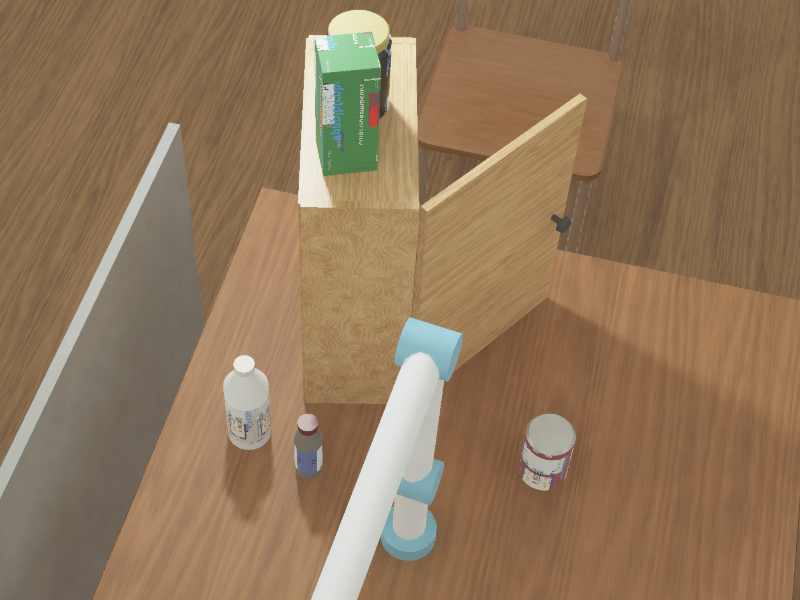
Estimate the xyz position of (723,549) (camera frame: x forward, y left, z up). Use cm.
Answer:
(205.8, -48.0, -37.0)

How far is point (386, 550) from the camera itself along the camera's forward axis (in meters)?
2.030

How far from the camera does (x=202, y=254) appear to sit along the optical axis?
3531 mm

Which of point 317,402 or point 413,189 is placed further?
point 317,402

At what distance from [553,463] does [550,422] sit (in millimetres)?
61

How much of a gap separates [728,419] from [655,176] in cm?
165.6

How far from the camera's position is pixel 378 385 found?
2.150 m

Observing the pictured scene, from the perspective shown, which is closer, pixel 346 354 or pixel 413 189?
pixel 413 189

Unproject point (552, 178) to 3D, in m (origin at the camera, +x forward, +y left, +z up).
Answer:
(2.047, -0.225, 0.179)

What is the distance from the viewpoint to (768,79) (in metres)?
4.013

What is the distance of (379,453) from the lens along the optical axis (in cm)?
159.9

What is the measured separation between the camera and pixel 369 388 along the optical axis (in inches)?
84.88

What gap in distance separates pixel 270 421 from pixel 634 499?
567 millimetres

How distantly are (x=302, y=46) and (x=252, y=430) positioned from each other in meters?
2.144

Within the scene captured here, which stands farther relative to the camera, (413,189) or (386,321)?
(386,321)

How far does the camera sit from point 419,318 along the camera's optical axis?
79.10 inches

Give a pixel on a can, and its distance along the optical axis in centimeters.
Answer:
(546,451), 202.1 centimeters

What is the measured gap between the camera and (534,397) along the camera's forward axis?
221.0cm
